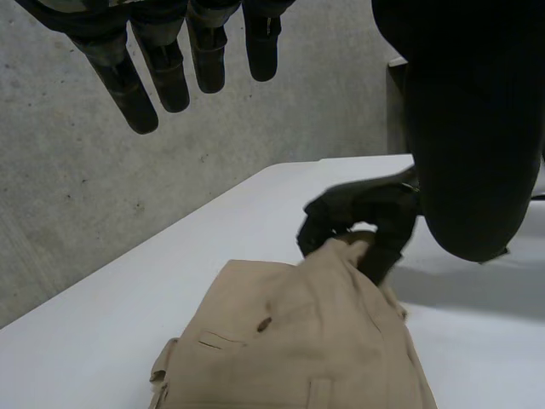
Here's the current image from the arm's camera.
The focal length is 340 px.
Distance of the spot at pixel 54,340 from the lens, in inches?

roughly 18.4 inches

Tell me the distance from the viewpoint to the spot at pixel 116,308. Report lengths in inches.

roughly 19.5 inches

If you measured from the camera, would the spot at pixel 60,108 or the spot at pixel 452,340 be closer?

the spot at pixel 452,340

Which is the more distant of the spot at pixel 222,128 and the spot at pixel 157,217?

the spot at pixel 222,128

